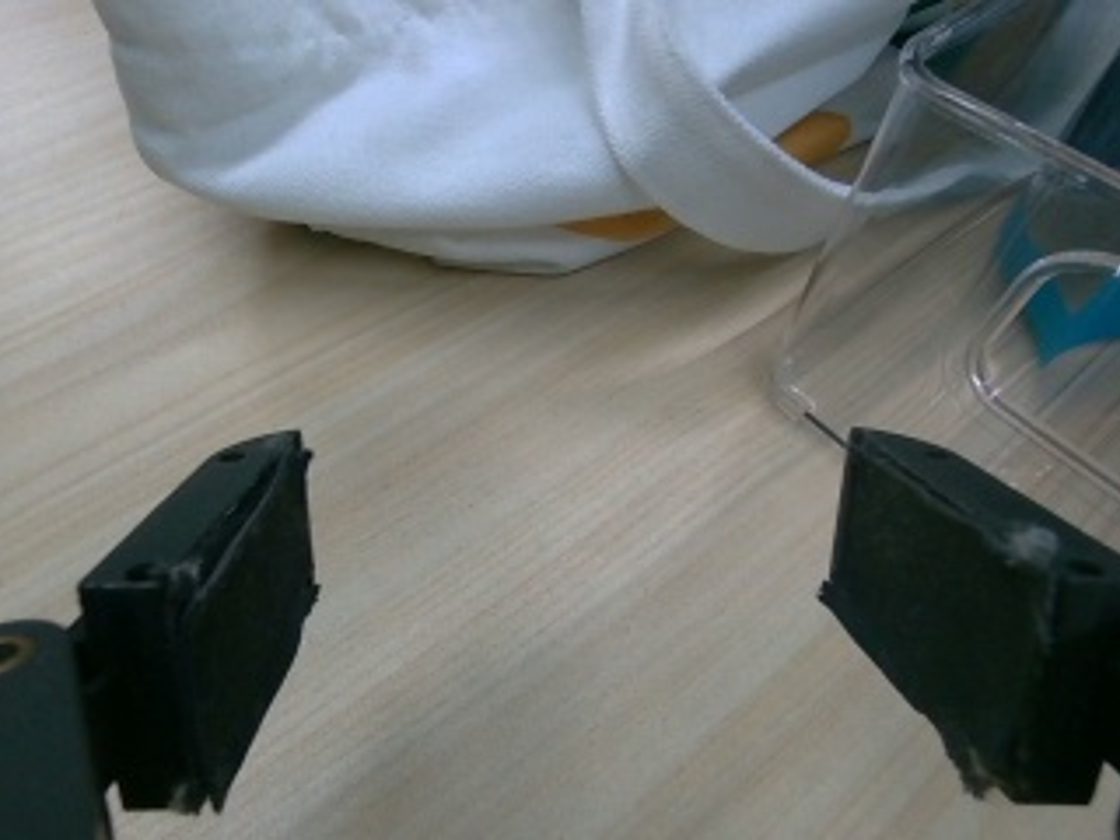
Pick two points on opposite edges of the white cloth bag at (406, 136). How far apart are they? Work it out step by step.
Physical size: about 19.0 cm
Endpoints: (134, 136), (859, 136)
Size in the image = 859 - 134 = 725 px
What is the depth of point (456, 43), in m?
0.174
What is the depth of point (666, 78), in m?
0.151
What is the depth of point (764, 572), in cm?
15.1
